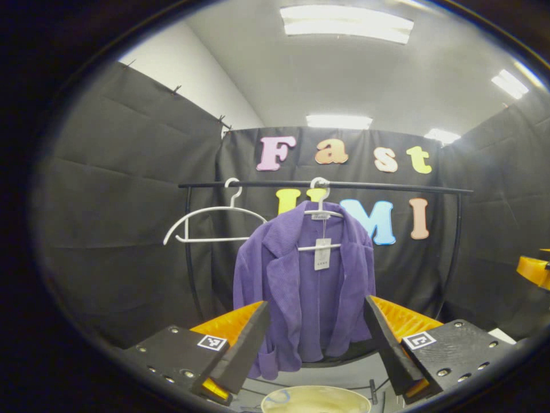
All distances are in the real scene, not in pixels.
Give an estimate of the distance between the spot at (421, 292) and the spot at (422, 210).
22.2 in
8.5 in — is the black rail at (327, 184) closer than that to the camera?
nope
What is the true 3D distance from the black rail at (327, 184) to the spot at (269, 106)?
97.4 in
